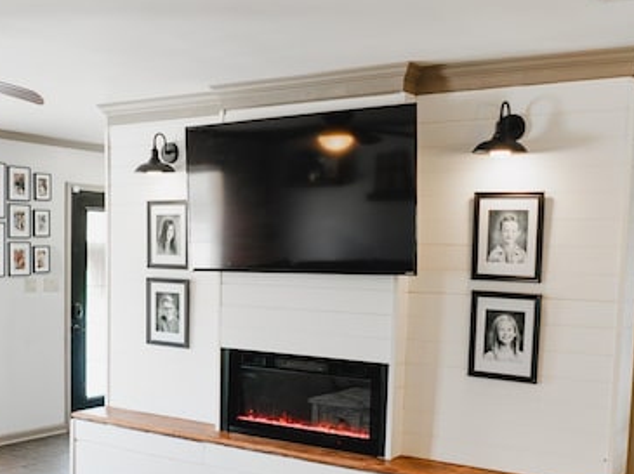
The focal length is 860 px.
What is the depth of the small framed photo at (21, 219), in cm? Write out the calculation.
Edges: (19, 204), (19, 238)
Actual span ≈ 26.3 cm
Span in the image = 238 - 204 = 34 px
Depth = focal length * actual span / span in the image = 860 * 26.3 / 34 = 665.2 cm
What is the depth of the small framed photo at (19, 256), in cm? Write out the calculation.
Edges: (19, 241), (19, 276)
Actual span ≈ 26.9 cm
Span in the image = 276 - 241 = 35 px
Depth = focal length * actual span / span in the image = 860 * 26.9 / 35 = 661.0 cm
